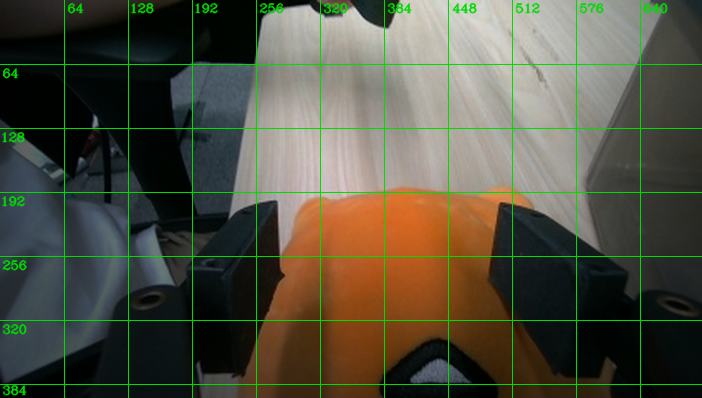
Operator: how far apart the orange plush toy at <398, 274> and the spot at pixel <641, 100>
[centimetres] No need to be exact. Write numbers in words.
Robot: seventeen centimetres
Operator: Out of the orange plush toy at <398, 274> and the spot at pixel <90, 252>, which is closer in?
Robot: the orange plush toy at <398, 274>
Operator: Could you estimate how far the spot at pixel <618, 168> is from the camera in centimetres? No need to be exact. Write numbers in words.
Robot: twenty centimetres
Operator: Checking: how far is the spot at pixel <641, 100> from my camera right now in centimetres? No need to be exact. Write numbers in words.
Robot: eighteen centimetres
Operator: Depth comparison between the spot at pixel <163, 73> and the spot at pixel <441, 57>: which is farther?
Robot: the spot at pixel <441, 57>
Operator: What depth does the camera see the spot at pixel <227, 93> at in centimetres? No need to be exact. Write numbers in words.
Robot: one hundred forty-seven centimetres
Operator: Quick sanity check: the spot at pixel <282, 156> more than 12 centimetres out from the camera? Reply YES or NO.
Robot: YES
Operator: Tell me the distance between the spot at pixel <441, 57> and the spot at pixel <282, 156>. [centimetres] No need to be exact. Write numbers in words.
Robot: nineteen centimetres
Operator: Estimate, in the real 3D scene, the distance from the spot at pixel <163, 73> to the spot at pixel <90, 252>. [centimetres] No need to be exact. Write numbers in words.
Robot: sixteen centimetres
